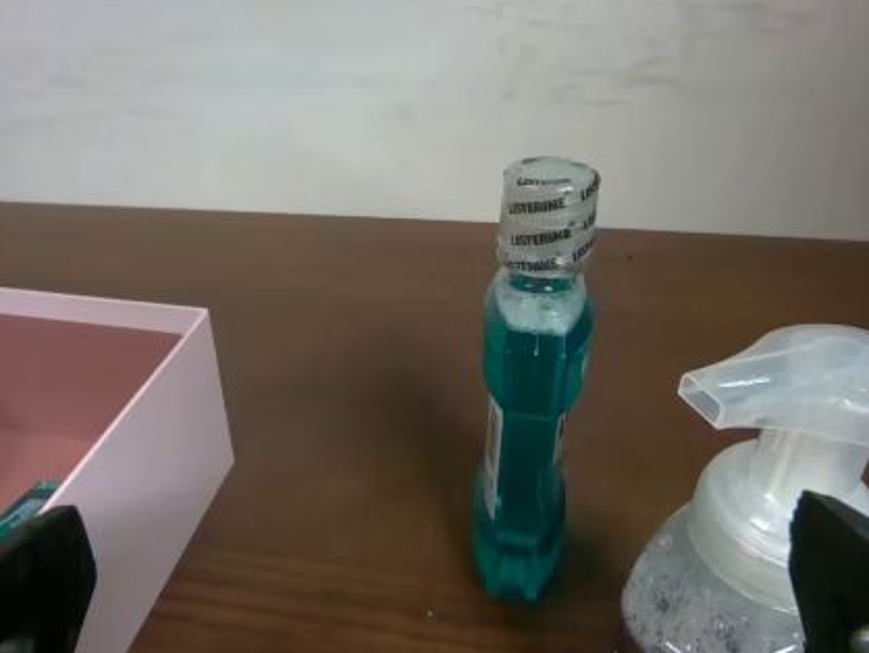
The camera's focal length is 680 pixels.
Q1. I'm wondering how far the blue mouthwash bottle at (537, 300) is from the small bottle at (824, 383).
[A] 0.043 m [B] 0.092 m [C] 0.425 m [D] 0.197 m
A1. B

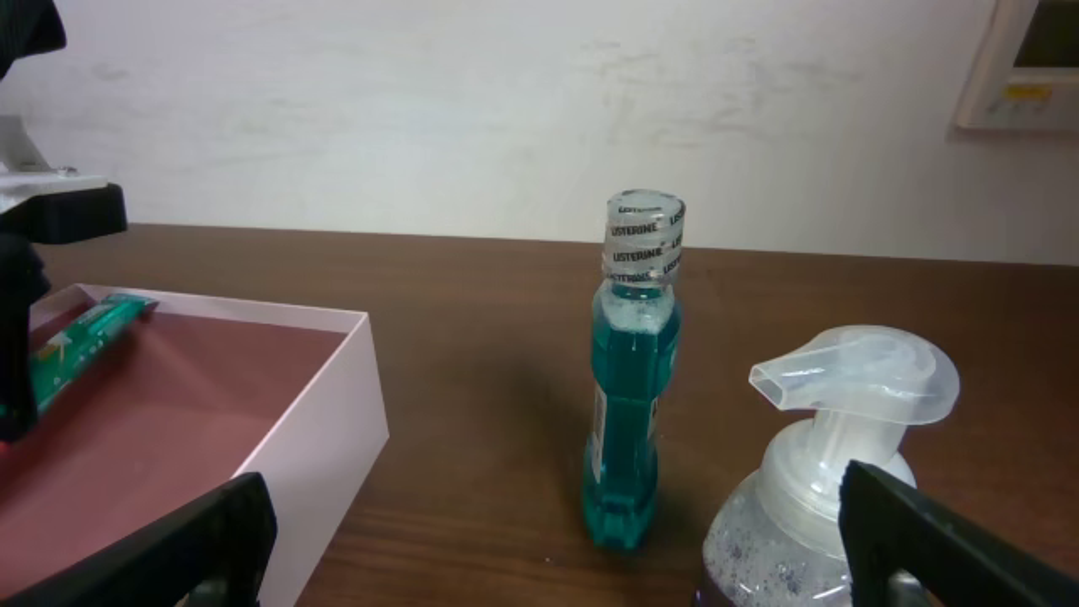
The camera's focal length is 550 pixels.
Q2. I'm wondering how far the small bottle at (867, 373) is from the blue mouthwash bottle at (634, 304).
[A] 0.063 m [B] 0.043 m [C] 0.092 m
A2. C

